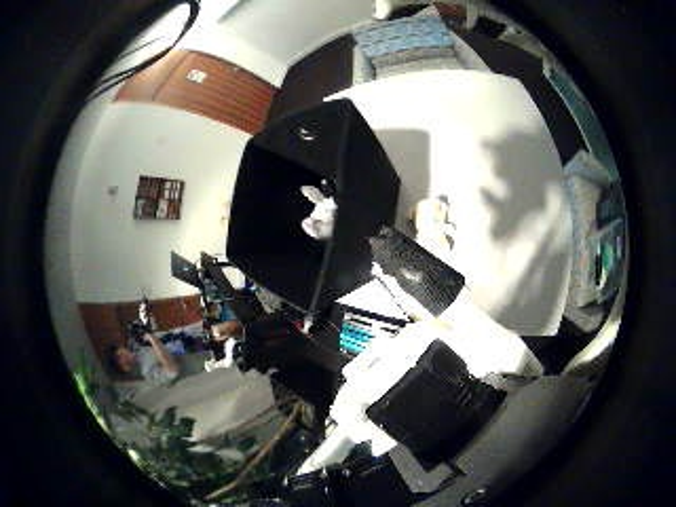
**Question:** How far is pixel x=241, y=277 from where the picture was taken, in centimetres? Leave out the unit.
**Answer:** 243.8

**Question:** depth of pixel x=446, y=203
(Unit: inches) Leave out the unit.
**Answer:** 12.8

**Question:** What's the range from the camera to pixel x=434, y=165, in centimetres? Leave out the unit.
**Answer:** 33.6

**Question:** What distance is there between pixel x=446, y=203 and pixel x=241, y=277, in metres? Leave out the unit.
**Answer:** 2.854

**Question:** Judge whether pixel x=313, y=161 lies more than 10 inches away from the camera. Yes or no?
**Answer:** Yes

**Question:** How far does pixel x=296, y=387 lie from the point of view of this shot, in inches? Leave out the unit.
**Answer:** 42.9

